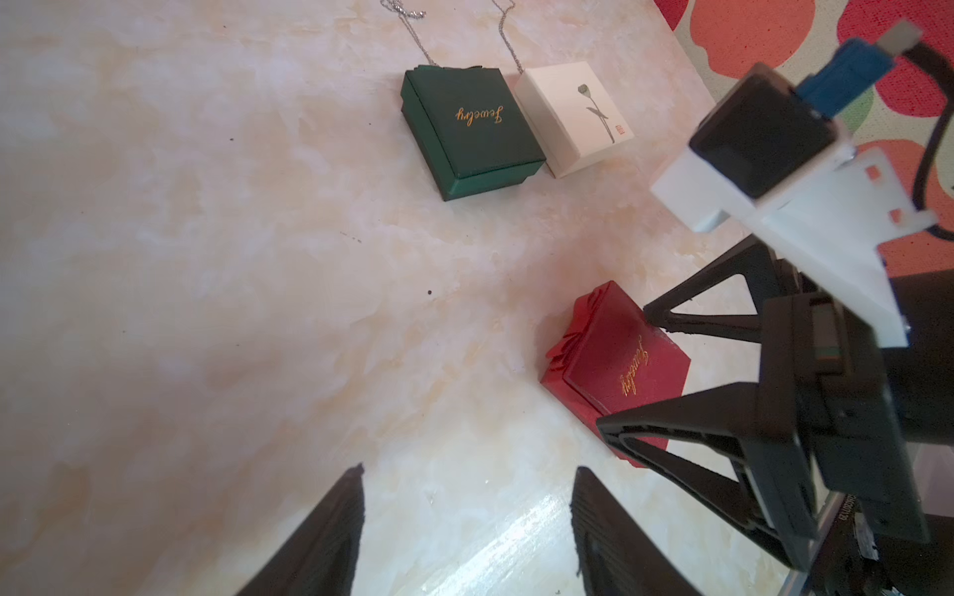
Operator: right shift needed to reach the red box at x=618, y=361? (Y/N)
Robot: Y
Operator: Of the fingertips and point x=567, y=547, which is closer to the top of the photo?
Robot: the fingertips
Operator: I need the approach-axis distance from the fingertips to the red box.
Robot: approximately 11.2 cm
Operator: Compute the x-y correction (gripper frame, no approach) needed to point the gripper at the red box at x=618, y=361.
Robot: 9.6 cm right / 4.9 cm down
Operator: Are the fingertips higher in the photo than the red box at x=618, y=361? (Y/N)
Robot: N
